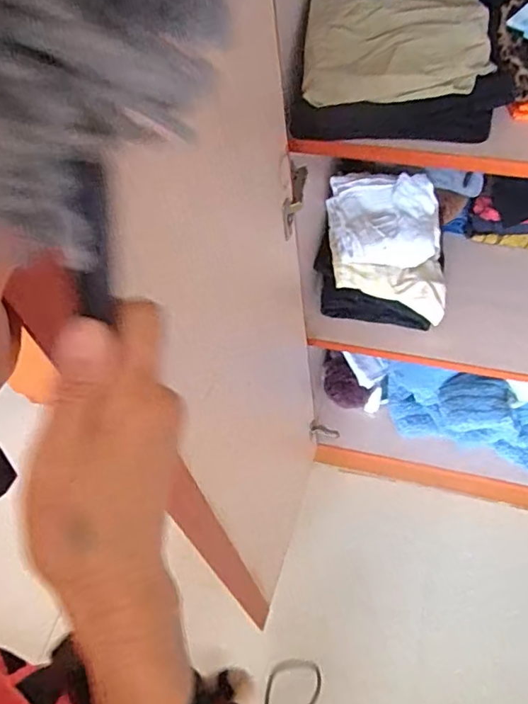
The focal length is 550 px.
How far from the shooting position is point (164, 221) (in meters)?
0.71

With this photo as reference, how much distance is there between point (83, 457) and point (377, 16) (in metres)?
0.64

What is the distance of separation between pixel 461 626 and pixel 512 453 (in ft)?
1.46

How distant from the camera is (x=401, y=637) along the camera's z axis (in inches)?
54.60

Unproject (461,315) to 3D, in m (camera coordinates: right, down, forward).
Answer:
(0.375, -0.070, 1.025)

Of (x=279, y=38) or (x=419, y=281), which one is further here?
(x=419, y=281)

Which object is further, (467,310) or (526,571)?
(526,571)

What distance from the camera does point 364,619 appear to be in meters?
1.43

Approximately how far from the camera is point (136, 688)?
22.4 cm

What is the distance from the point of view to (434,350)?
1.03m

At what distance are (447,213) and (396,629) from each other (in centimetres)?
101.7

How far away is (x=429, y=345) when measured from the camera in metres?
1.03

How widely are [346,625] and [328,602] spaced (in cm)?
6.8

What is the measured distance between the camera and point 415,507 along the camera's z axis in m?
1.45

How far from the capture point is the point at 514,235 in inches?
43.23

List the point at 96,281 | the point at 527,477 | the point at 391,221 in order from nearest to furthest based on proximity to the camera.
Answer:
the point at 96,281 < the point at 391,221 < the point at 527,477

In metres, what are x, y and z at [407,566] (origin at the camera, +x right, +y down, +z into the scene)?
(0.370, 0.550, 1.434)

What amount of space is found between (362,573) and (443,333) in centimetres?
75.1

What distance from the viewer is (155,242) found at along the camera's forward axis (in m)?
0.74

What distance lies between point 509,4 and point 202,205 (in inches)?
19.68

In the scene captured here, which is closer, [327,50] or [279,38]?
[279,38]

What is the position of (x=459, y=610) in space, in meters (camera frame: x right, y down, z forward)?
(0.481, 0.630, 1.365)

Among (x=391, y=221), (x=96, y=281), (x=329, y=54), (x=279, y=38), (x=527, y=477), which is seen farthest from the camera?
(x=527, y=477)
